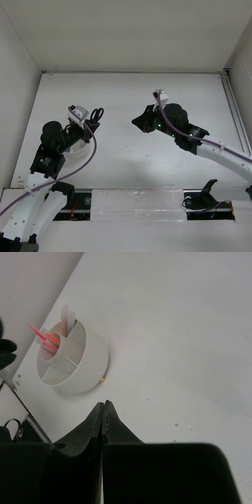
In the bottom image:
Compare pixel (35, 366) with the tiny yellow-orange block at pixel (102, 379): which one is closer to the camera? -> The tiny yellow-orange block at pixel (102, 379)
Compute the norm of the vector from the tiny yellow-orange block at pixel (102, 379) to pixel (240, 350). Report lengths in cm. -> 26.0 cm
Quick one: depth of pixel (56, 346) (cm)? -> 41.2 cm
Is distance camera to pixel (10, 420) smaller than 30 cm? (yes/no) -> No
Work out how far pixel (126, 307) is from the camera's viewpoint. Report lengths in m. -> 0.478 m
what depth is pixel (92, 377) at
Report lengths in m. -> 0.414 m
